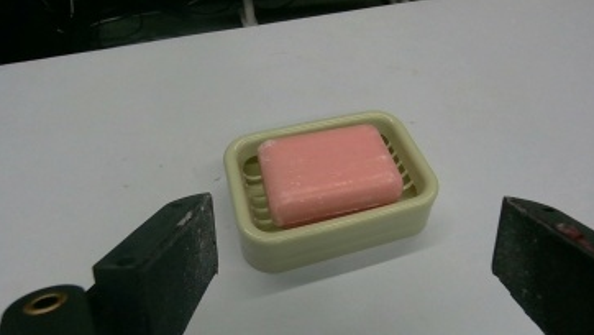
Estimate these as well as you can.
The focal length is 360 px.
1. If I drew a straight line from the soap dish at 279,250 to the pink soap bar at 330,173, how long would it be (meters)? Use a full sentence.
The pink soap bar at 330,173 lies at a distance from the soap dish at 279,250 of about 0.051 m.
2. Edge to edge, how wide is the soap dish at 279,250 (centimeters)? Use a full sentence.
A grasp on the soap dish at 279,250 requires a jaw opening of about 11.9 cm.
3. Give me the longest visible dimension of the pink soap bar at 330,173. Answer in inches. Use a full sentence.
The span of the pink soap bar at 330,173 along its longest direction is 2.9 in.
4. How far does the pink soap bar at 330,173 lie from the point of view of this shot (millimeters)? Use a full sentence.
The z-distance from the camera to the pink soap bar at 330,173 is 199 mm.
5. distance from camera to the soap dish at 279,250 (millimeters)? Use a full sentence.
Looking through the camera, the soap dish at 279,250 is about 194 mm away.
